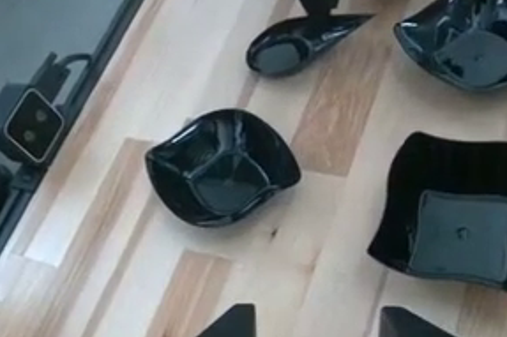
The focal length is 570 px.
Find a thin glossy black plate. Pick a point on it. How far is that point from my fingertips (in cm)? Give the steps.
Where the fingertips would meet: at (318, 326), depth ≈ 10.9 cm
Thin glossy black plate: at (465, 233), depth ≈ 32.9 cm
Forward = object depth − fingertip depth = 32.9 − 10.9 = 22.0 cm
Right of the fingertips ≈ 10.6 cm
Down from the fingertips ≈ -1.6 cm
Straight-line distance = √(forward² + right² + down²) = √(22.0² + 10.6² + (-1.6)²) = 24.5 cm
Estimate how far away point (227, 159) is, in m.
0.385
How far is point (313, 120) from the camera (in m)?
0.401
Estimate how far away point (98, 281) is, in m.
0.387
